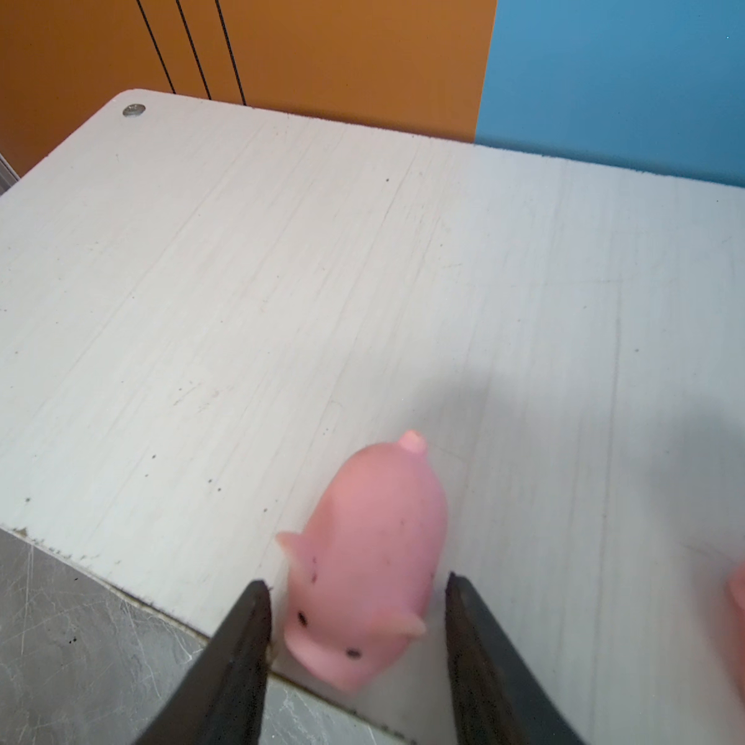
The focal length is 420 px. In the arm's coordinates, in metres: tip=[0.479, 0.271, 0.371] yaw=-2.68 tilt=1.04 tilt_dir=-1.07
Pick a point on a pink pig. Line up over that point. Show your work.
Pink pig: pixel (365, 549)
Going straight down, the gripper lands at: (353, 599)
Offset right in the picture ≈ 0.004 m
Offset up in the picture ≈ 0.007 m
Picture right, in the arm's axes = (cos(yaw), sin(yaw)) = (cos(-2.68), sin(-2.68)) = (-0.895, -0.445)
Picture up, in the arm's axes = (-sin(yaw), cos(yaw)) = (0.445, -0.895)
Move = offset right × picture right + offset up × picture up = 0.004 × (-0.895, -0.445) + 0.007 × (0.445, -0.895) = (0.000, -0.008) m
Target = tip + move = (0.479, 0.271) + (0.000, -0.008) = (0.479, 0.263) m
Distance to move = √(0.000² + (-0.008)²) = 0.008 m
Lined up before moving (within 0.02 m)? 0.008 < 0.02, so yes
